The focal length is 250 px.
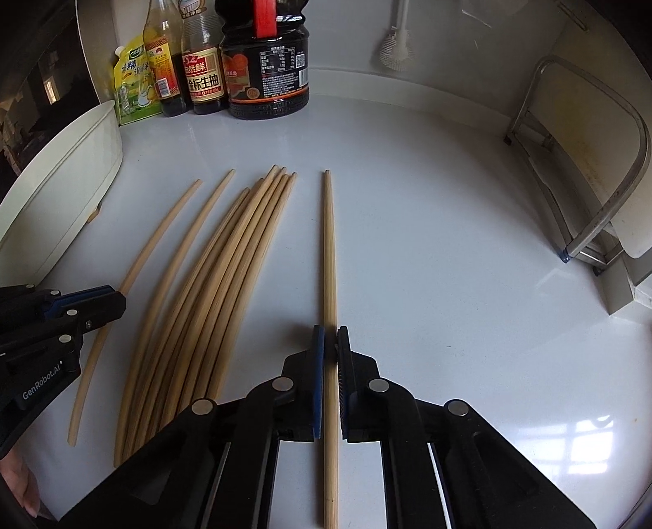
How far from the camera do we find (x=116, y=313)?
0.397ft

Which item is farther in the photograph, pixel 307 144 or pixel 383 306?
pixel 307 144

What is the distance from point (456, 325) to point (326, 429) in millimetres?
93

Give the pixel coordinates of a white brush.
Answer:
[395,42]

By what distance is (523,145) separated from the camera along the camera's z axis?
0.231 m

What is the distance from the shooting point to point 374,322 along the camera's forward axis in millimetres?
133

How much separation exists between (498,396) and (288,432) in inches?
4.91

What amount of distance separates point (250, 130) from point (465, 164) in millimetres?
232

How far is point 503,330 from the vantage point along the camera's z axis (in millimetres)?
130

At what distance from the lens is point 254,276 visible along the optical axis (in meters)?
0.142

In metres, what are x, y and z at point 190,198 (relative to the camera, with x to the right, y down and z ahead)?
(-0.111, -0.056, 0.184)

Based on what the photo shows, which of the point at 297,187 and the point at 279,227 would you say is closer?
the point at 279,227

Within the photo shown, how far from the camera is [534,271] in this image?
15.5 cm

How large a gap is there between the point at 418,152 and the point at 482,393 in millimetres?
217

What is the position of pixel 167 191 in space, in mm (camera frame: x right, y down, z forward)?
(-141, -67, 190)

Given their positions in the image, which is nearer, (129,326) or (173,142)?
(129,326)

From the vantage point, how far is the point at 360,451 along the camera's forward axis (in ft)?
0.317

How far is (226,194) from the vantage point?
184mm
